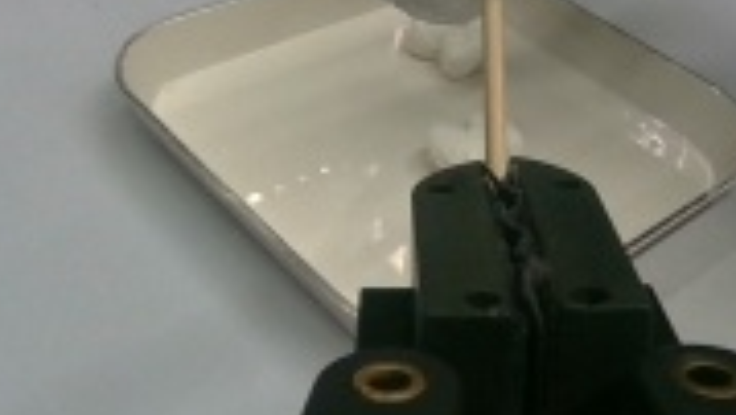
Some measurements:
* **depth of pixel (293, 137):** 27 centimeters
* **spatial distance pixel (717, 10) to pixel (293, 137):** 19 centimeters
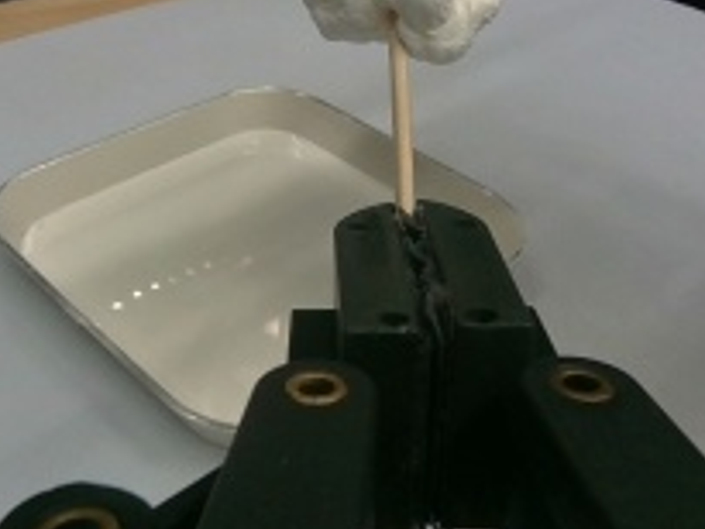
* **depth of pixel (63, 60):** 38 centimeters
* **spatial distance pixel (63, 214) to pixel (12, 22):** 23 centimeters
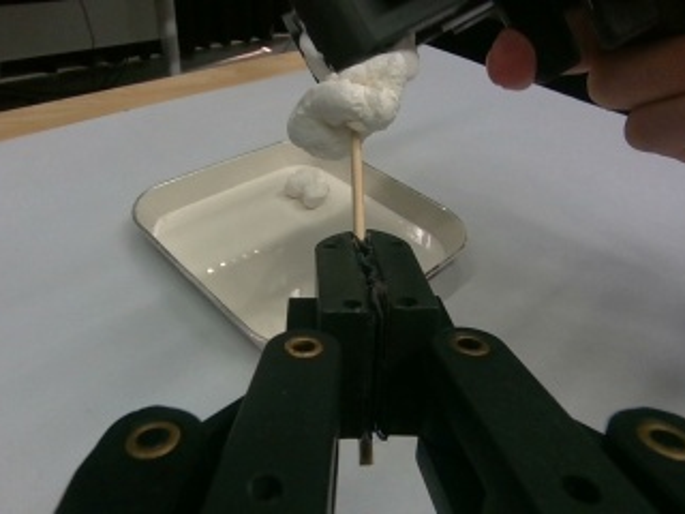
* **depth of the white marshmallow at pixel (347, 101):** 13 centimeters
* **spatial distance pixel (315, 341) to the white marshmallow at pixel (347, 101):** 8 centimeters
